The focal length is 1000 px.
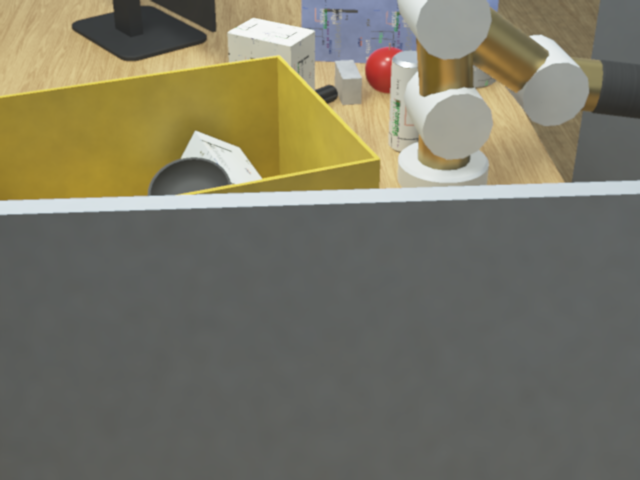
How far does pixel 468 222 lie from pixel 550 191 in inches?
2.62

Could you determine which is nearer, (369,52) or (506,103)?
(506,103)

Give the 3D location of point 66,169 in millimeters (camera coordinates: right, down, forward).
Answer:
(-307, -85, 1209)

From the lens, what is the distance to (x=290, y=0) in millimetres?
1936

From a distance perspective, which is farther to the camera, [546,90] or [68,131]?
[546,90]

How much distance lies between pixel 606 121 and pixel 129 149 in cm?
203.7

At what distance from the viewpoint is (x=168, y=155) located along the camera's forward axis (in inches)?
49.28

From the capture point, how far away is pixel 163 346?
80.2 centimetres

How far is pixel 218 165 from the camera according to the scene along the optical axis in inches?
43.88

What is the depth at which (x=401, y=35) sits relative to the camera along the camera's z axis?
1.634 m

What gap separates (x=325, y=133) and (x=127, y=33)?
74.0 centimetres

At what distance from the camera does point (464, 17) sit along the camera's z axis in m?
1.152

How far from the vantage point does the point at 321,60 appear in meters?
1.672

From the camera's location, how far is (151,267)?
0.761m

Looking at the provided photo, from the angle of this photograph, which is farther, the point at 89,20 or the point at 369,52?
the point at 89,20

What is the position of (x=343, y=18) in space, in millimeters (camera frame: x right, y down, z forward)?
(38, -362, 1629)

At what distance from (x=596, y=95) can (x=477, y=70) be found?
28.9cm
